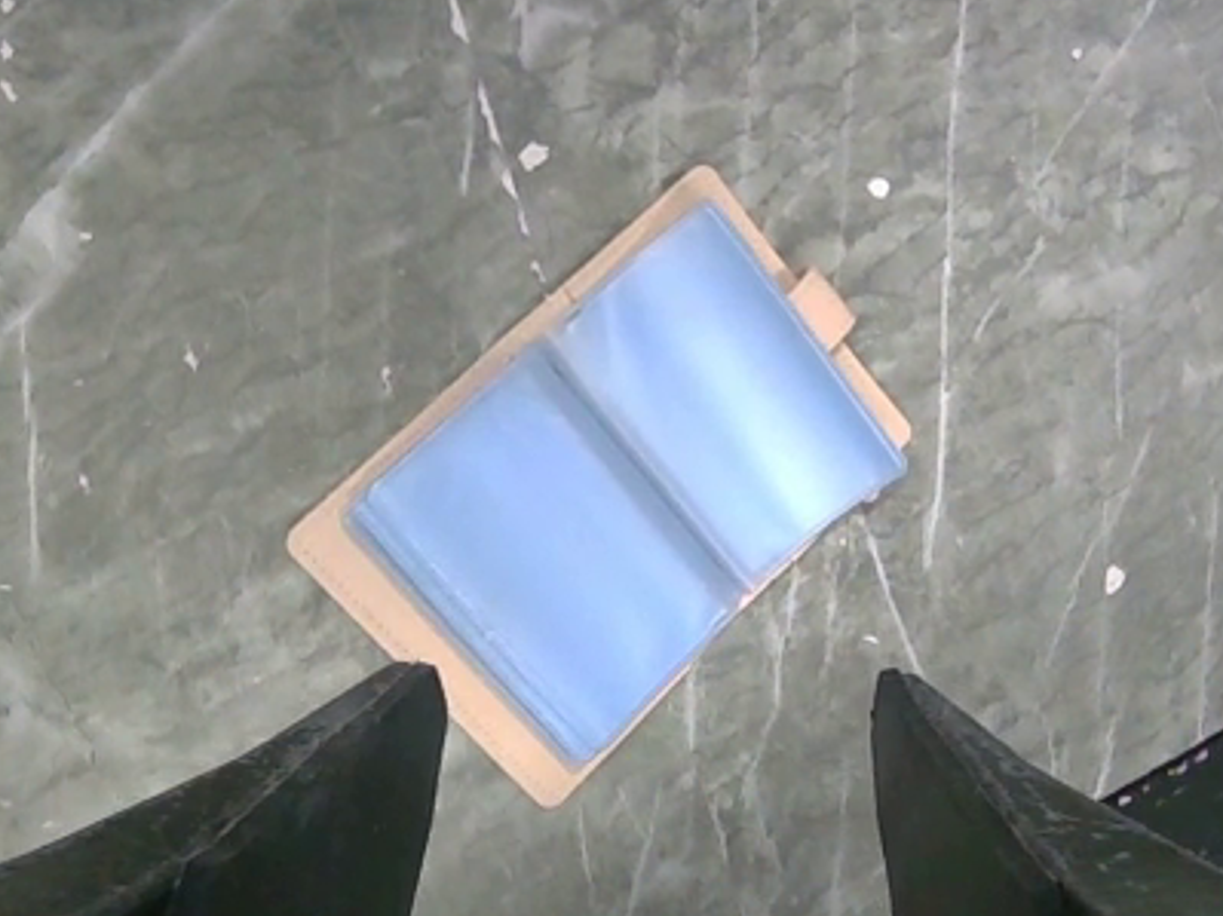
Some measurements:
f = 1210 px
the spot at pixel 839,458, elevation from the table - 2.8cm
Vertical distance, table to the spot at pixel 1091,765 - 0.0cm
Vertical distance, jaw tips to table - 18.4cm
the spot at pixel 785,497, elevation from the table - 2.0cm
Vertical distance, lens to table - 31.7cm
